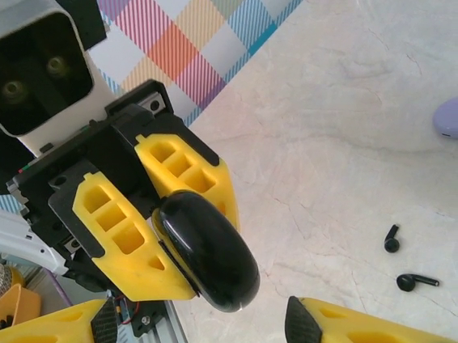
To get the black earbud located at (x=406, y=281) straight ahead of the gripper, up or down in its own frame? The gripper should go down.
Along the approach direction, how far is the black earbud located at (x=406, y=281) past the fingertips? Roughly 16.7 cm ahead of the tips.
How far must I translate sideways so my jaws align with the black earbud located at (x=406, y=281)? My estimate is 20.0 cm to the right.
